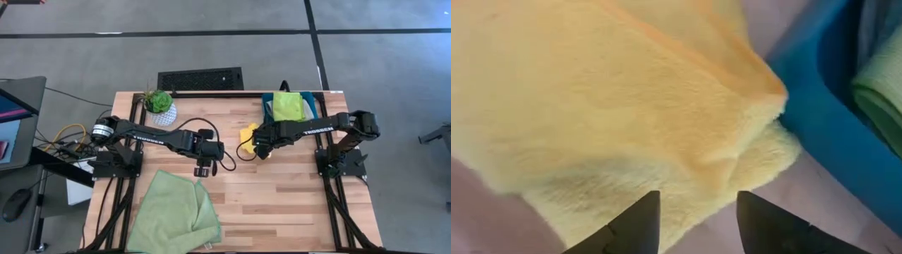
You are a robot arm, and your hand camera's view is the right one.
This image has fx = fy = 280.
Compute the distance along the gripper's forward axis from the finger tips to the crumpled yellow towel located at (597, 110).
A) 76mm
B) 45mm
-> B) 45mm
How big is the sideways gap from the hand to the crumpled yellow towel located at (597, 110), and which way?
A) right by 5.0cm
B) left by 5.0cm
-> B) left by 5.0cm
